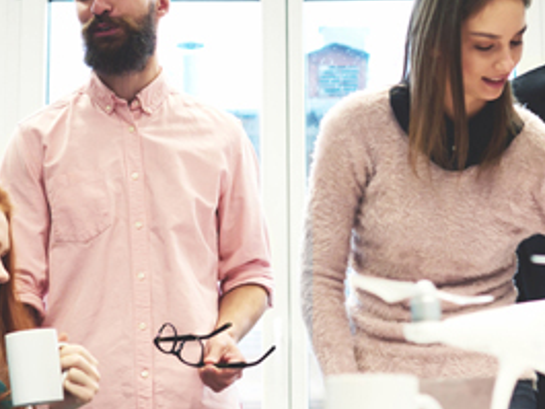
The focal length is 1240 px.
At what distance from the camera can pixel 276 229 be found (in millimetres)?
3745

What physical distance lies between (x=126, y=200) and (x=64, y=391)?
53 centimetres

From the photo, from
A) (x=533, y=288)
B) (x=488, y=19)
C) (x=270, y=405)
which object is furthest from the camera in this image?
(x=270, y=405)

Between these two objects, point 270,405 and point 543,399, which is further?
point 270,405

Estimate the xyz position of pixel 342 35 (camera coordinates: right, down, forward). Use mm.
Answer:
(223, -536, 3907)

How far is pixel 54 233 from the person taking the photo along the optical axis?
2464mm

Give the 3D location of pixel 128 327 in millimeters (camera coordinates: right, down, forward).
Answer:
(-274, 236, 2394)

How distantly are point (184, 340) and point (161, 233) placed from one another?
26 centimetres

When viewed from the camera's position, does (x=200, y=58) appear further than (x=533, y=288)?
Yes

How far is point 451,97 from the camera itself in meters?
1.87

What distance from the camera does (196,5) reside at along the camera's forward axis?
154 inches

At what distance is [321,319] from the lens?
1.81 meters

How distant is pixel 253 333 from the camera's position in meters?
3.76

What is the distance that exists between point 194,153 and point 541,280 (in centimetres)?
74

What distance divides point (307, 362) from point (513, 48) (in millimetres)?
1992

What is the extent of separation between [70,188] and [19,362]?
660mm

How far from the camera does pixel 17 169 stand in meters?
2.47

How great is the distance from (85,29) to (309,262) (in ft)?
2.98

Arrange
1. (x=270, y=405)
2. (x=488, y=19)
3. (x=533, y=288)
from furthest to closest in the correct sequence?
(x=270, y=405)
(x=533, y=288)
(x=488, y=19)

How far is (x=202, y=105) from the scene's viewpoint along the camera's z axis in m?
2.64

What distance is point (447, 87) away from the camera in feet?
6.14

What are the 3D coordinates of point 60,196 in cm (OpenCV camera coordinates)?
(-41, -2, 246)

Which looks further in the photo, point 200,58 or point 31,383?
point 200,58
